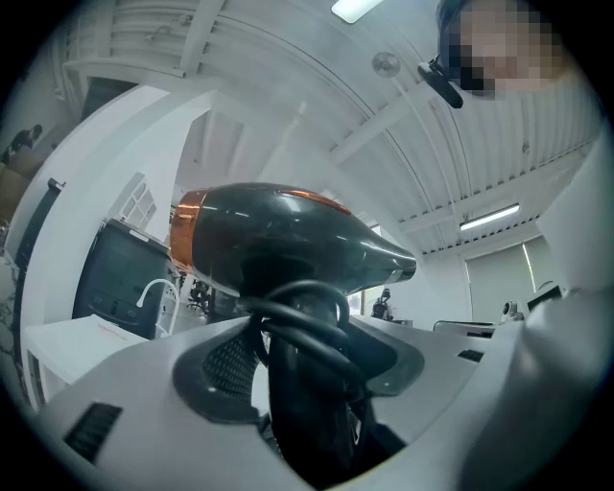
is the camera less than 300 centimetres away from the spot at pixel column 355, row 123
Yes
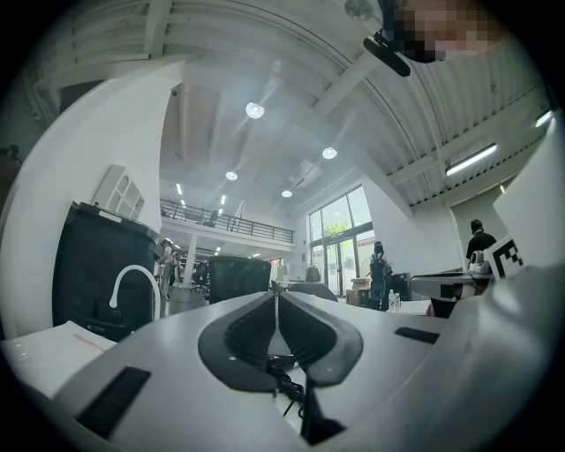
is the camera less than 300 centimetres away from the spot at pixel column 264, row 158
No
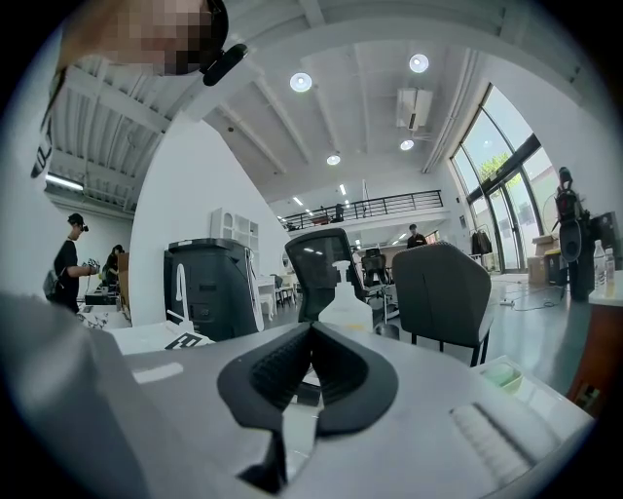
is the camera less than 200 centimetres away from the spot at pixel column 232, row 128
No
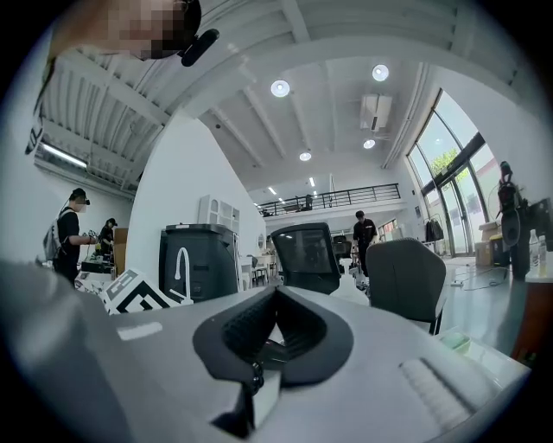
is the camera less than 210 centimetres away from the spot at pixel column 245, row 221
No
